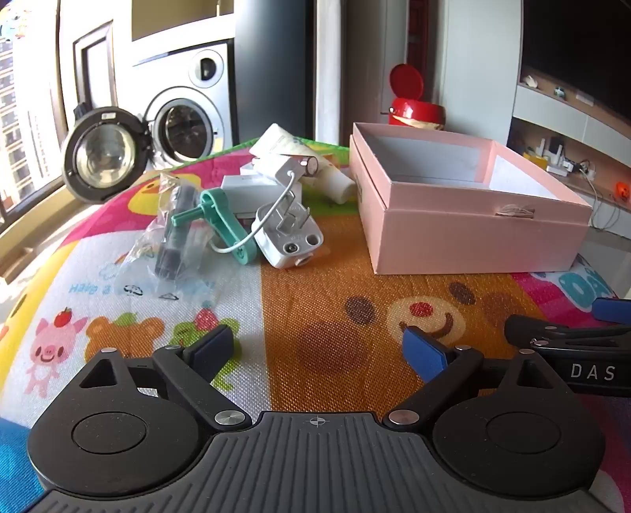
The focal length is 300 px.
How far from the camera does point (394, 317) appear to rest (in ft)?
0.57

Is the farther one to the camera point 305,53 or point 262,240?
point 305,53

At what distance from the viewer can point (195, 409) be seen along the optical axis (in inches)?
2.43

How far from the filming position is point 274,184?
0.801 feet

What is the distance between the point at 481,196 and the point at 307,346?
0.14 meters

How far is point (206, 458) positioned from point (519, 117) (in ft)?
6.26

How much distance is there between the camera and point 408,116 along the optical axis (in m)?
1.07

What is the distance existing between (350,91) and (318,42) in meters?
0.35

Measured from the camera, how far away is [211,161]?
15.80 inches

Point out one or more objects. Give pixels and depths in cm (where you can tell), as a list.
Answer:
- clear bag (170, 241)
- white plug adapter (288, 241): 20.0 cm
- padded play mat (335, 316): 17.6 cm
- white tube (336, 183): 27.7 cm

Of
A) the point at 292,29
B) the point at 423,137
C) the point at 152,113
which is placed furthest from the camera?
the point at 152,113

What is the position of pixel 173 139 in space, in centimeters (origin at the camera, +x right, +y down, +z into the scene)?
(-78.0, -65.2, 137.5)

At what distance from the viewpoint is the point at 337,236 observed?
24.6 centimetres

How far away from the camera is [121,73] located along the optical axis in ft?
3.65

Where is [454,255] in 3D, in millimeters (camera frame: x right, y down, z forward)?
(97, -3, 192)

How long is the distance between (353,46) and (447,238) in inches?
52.92

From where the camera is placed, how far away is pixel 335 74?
100.7 cm

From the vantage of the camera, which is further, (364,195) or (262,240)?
(364,195)
